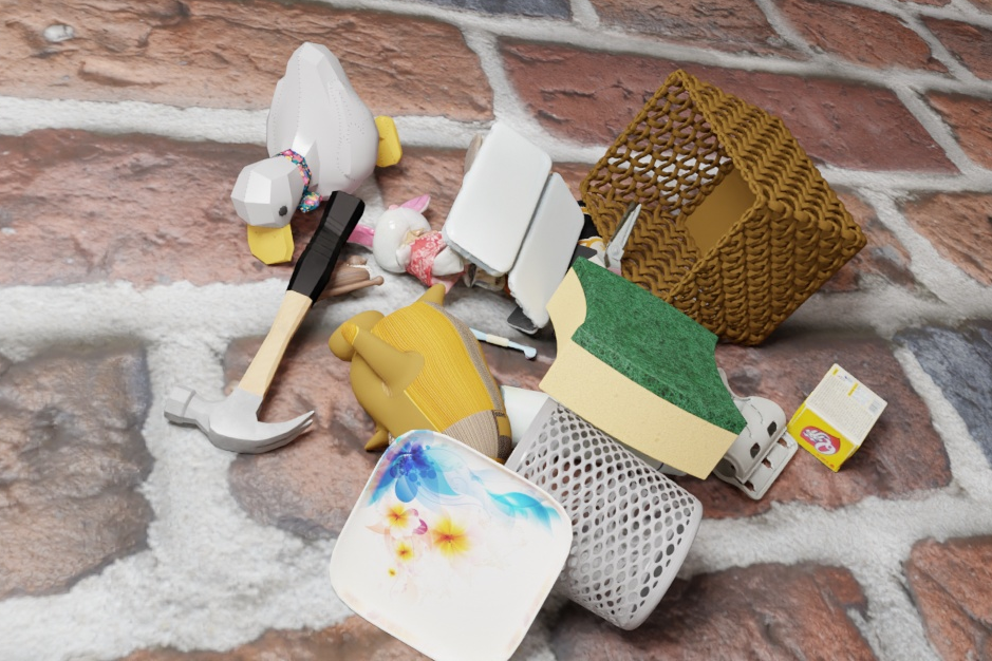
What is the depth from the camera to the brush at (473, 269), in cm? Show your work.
Edges: (481, 133), (484, 289)
True span parallel to the image plane: about 20.3 cm
Span in the image = sqrt((484 - 481)^2 + (289 - 133)^2) = 156 px
Focal length: about 970 px
Depth = focal length * true span / span in the image = 970 * 20.3 / 156 = 126.2 cm
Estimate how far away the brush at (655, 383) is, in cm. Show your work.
Edges: (547, 305), (744, 428)
True span parallel to the image plane: about 25.0 cm
Span in the image = sqrt((744 - 547)^2 + (428 - 305)^2) = 232 px
Depth = focal length * true span / span in the image = 970 * 25.0 / 232 = 104.5 cm
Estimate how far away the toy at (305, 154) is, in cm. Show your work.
Edges: (249, 249), (392, 119)
True span parallel to the image plane: about 23.3 cm
Span in the image = sqrt((392 - 249)^2 + (249 - 119)^2) = 193 px
Depth = focal length * true span / span in the image = 970 * 23.3 / 193 = 117.1 cm
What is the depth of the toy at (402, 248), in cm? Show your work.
Edges: (399, 205), (450, 289)
True span parallel to the image plane: about 11.8 cm
Span in the image = sqrt((450 - 399)^2 + (289 - 205)^2) = 98 px
Depth = focal length * true span / span in the image = 970 * 11.8 / 98 = 116.8 cm
